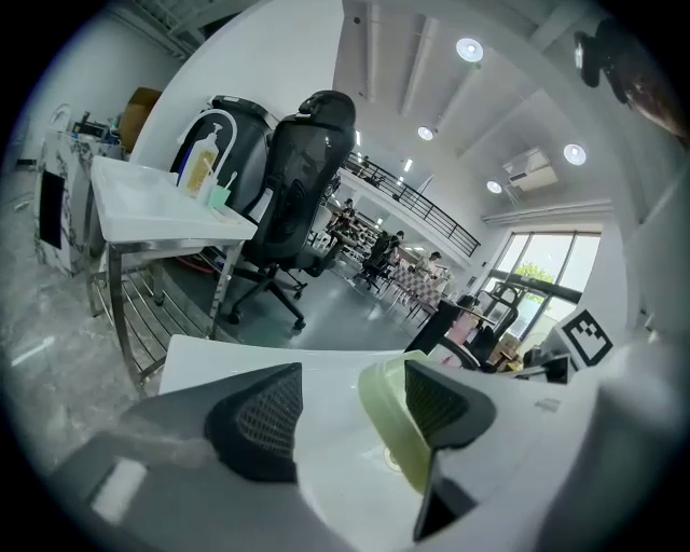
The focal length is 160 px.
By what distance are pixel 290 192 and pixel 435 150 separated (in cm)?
687.1

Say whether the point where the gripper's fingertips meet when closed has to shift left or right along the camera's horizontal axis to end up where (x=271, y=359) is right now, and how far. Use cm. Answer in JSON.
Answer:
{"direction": "left", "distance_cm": 10.5}

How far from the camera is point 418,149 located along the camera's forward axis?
480.3 centimetres

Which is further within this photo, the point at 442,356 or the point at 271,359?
the point at 442,356

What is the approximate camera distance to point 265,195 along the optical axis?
2.036 ft

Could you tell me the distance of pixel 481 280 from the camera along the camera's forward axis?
469.5cm

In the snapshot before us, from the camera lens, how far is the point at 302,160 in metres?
0.549

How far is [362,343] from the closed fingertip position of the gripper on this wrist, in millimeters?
1298

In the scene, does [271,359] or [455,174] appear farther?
[455,174]

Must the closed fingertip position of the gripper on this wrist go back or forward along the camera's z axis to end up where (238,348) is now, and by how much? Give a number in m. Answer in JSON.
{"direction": "forward", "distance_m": 0.050}

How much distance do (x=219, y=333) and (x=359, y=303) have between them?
1711mm

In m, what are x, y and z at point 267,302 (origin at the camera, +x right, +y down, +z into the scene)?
(-0.549, 0.150, 1.010)

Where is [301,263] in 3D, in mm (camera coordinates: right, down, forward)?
(-234, -79, 758)

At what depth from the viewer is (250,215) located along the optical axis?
2.074 feet

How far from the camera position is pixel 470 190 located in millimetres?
4880

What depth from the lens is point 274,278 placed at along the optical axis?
990mm

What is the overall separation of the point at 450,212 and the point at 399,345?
19.750 ft

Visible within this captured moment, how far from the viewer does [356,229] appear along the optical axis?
19.617ft

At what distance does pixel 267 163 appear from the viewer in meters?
0.641

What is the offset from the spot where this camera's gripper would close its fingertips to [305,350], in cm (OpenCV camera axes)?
(-7.3, 5.1, 11.3)

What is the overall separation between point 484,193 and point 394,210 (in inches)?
148.07

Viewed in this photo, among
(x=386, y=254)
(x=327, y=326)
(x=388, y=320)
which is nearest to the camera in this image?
(x=327, y=326)

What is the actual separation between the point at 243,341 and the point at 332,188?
248.6cm

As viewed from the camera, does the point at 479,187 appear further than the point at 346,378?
Yes

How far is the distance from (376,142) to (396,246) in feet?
16.194

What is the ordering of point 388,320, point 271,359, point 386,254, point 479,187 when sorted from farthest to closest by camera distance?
point 479,187 → point 386,254 → point 388,320 → point 271,359

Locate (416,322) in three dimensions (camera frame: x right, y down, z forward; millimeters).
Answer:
(1286, 829, 2947)
